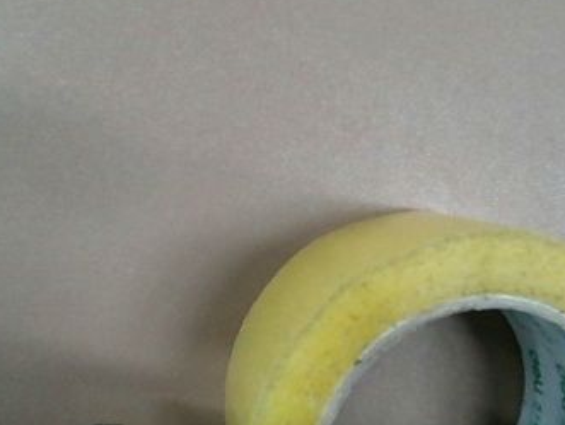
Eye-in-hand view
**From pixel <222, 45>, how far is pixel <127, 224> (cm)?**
Roughly 5.2 centimetres in a straight line.

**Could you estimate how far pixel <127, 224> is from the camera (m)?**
Around 0.173 metres.

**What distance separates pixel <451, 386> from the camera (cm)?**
About 19.4 centimetres.

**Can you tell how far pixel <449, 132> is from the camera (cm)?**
18.6 centimetres, roughly.

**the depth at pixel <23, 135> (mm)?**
It's 167 millimetres away.

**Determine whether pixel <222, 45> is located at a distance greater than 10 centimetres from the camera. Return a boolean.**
true

